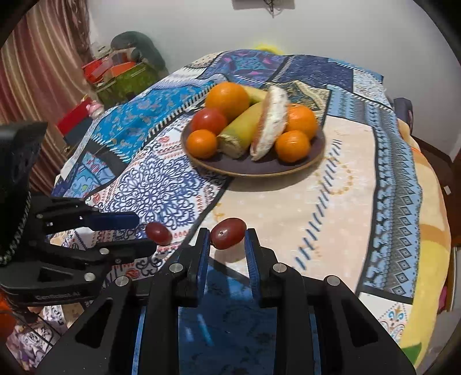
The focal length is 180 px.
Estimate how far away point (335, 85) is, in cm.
30.3
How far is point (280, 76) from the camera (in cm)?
37.8
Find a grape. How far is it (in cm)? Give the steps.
Position in the image: (228, 233)
Edges: (221, 221), (234, 245)
Span in pixels = √((234 − 221)² + (245 − 221)²) = 27 px
Real span ≈ 1.9 cm
Distance from the camera = focal length × real span ÷ span in pixels = 180 × 1.9 ÷ 27 = 12.7 cm
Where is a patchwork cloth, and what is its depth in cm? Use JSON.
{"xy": [360, 179], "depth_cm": 16.8}
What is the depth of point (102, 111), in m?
0.723
